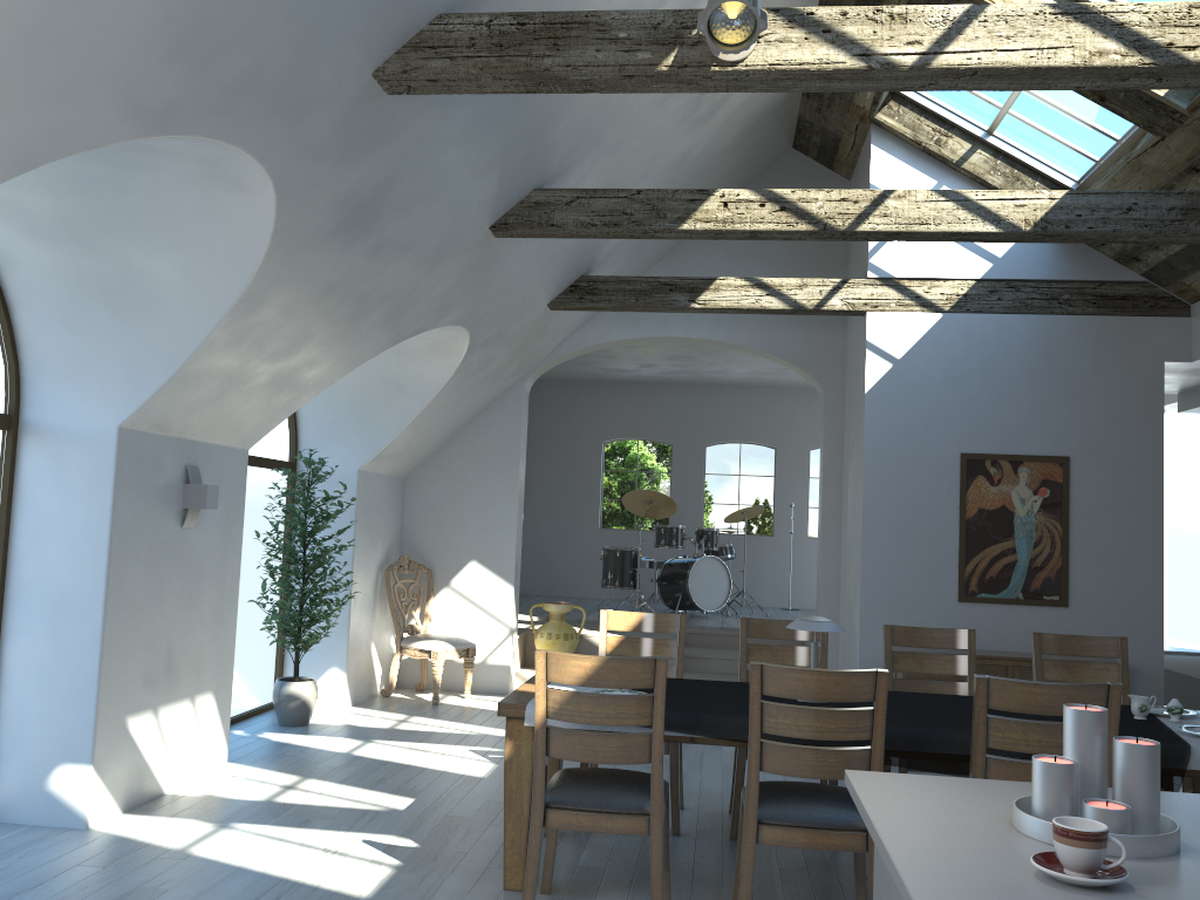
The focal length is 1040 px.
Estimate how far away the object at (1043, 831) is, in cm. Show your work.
Edges: (1013, 817), (1180, 842)
Actual span ≈ 33.4 cm
Span in the image = √((1180 - 1013)² + (842 - 817)²) = 169 px
Depth = focal length × actual span / span in the image = 1040 × 33.4 / 169 = 205.5 cm
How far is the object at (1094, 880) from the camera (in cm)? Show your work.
Edges: (1030, 859), (1125, 878)
Actual span ≈ 16.5 cm
Span in the image = √((1125 - 1030)² + (878 - 859)²) = 97 px
Depth = focal length × actual span / span in the image = 1040 × 16.5 / 97 = 176.9 cm
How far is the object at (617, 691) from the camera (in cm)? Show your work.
Edges: (590, 690), (648, 692)
Actual span ≈ 23.9 cm
Span in the image = √((648 - 590)² + (692 - 690)²) = 58 px
Depth = focal length × actual span / span in the image = 1040 × 23.9 / 58 = 428.6 cm
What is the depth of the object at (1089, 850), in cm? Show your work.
Edges: (1054, 847), (1124, 847)
Actual span ≈ 11.9 cm
Span in the image = 1124 - 1054 = 70 px
Depth = focal length × actual span / span in the image = 1040 × 11.9 / 70 = 176.8 cm
